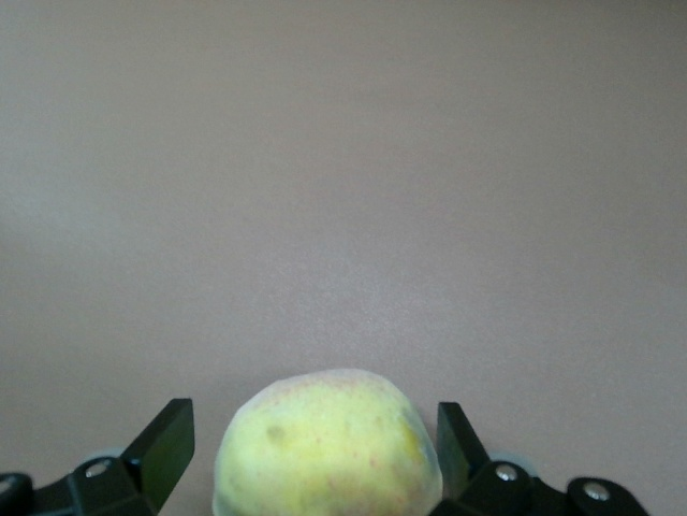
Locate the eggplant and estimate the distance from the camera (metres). I can't tell, because I don't see any eggplant.
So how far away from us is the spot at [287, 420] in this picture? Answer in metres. Approx. 0.147 m.
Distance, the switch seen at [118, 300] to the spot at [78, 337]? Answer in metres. I don't see any switch in this image.
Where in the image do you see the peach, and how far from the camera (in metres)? [327, 446], 0.140 m
